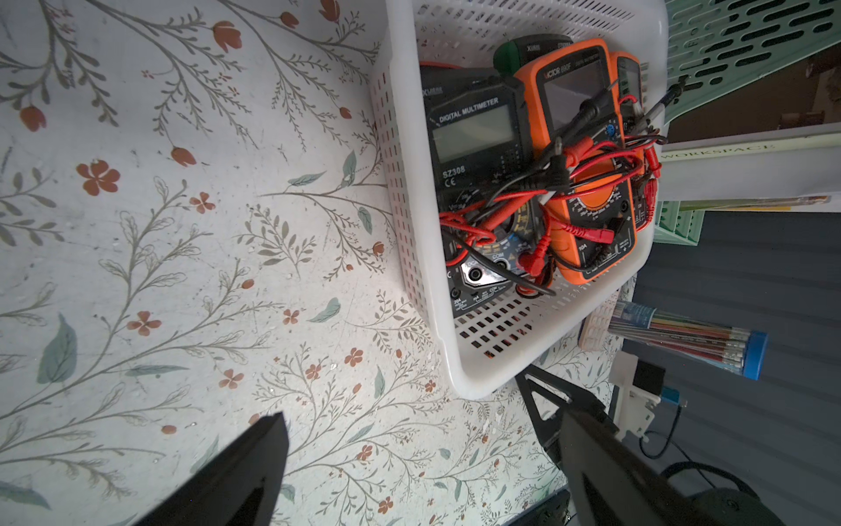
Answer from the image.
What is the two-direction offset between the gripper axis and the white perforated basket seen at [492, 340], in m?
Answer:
0.06 metres to the right, 0.08 metres down.
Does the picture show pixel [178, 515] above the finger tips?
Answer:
No.
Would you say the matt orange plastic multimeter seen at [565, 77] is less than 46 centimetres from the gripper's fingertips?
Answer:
Yes.
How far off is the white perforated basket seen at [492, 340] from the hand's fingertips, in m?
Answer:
About 0.17 metres.
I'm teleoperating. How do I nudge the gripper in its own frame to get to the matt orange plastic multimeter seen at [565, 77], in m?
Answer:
0.11 metres to the right, 0.10 metres up, 0.19 metres forward.
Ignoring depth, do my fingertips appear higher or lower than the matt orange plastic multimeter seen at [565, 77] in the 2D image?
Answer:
Lower.
